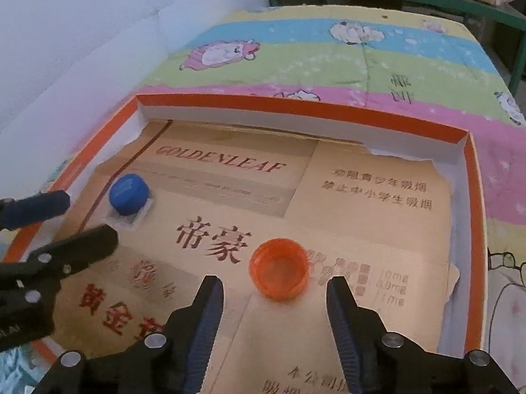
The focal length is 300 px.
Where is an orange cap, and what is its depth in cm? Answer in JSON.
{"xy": [278, 267], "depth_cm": 15.3}
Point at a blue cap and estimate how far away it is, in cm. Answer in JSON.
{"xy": [129, 193], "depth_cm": 18.8}
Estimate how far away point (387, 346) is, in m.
0.074
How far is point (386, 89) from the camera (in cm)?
26.6
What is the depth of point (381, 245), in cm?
15.9
